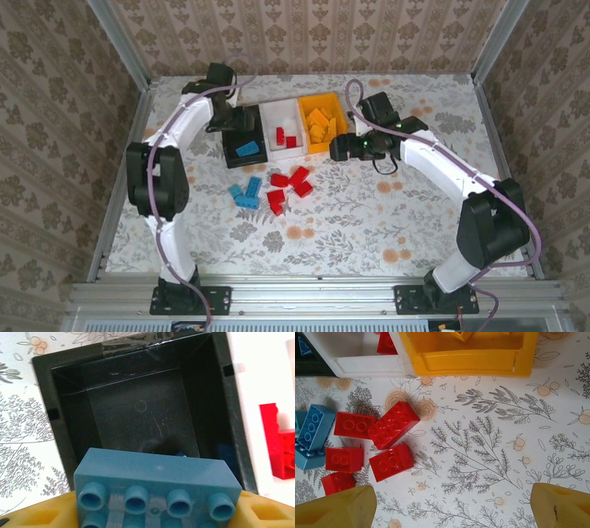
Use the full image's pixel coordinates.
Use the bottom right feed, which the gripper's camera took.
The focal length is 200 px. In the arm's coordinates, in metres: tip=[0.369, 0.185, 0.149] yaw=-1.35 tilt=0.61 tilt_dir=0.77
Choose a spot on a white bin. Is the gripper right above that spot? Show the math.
White bin: at (345, 344)
Going straight down, the gripper lands at: (492, 458)
Gap right in the picture ≈ -0.182 m
Gap up in the picture ≈ 0.147 m
Picture right, in the arm's axes = (cos(yaw), sin(yaw)) = (cos(-1.35), sin(-1.35)) = (0.219, -0.976)
Picture up, in the arm's axes = (-sin(yaw), cos(yaw)) = (0.976, 0.219)
Move = gap right × picture right + gap up × picture up = -0.182 × (0.219, -0.976) + 0.147 × (0.976, 0.219) = (0.104, 0.210) m
New position = tip + move = (0.369, 0.185) + (0.104, 0.210) = (0.473, 0.395) m
Length of the move = √(0.104² + 0.210²) = 0.234 m
Lined up (within 0.02 m)? 0.234 ≥ 0.02, so no
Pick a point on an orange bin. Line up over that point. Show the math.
Orange bin: at (464, 361)
Going straight down, the gripper lands at: (492, 458)
Gap right in the picture ≈ -0.018 m
Gap up in the picture ≈ 0.098 m
Picture right, in the arm's axes = (cos(yaw), sin(yaw)) = (cos(-1.35), sin(-1.35)) = (0.219, -0.976)
Picture up, in the arm's axes = (-sin(yaw), cos(yaw)) = (0.976, 0.219)
Move = gap right × picture right + gap up × picture up = -0.018 × (0.219, -0.976) + 0.098 × (0.976, 0.219) = (0.092, 0.039) m
New position = tip + move = (0.369, 0.185) + (0.092, 0.039) = (0.461, 0.224) m
Length of the move = √(0.092² + 0.039²) = 0.100 m
Lined up to begin with (within 0.02 m)? 0.100 ≥ 0.02, so no
